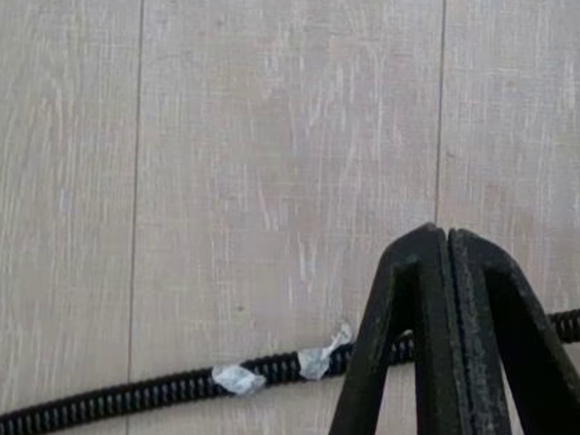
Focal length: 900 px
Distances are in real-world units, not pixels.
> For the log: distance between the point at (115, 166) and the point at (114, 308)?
3.8 inches.
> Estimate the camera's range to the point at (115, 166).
24.6 inches.
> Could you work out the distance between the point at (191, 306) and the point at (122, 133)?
4.9 inches.
